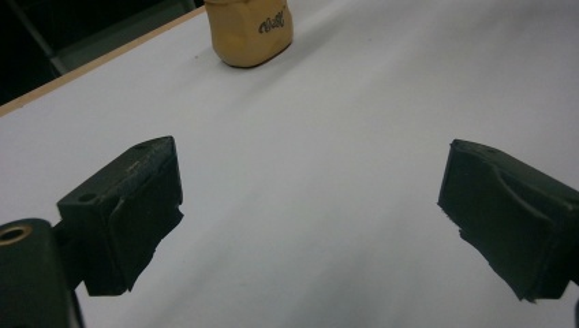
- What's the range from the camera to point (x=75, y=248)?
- approximately 64mm
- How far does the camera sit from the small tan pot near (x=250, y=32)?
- approximately 267mm
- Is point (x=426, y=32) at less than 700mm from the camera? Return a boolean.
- true
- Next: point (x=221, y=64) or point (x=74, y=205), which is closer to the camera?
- point (x=74, y=205)
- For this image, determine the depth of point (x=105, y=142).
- approximately 247mm
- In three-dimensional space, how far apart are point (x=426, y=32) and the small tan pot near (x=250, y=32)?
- approximately 168mm
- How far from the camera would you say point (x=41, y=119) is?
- approximately 299mm
